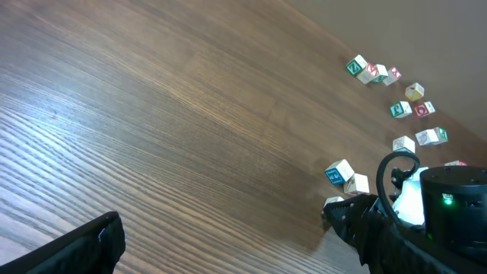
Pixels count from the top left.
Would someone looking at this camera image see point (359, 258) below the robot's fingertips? Yes.
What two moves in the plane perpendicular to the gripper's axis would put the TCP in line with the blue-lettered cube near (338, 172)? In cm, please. You'd move 15.5 cm right and 15.7 cm down.
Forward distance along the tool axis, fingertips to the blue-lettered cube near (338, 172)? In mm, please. Around 267 mm to go.
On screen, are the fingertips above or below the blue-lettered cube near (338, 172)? The fingertips appear below the blue-lettered cube near (338, 172) in the picture.
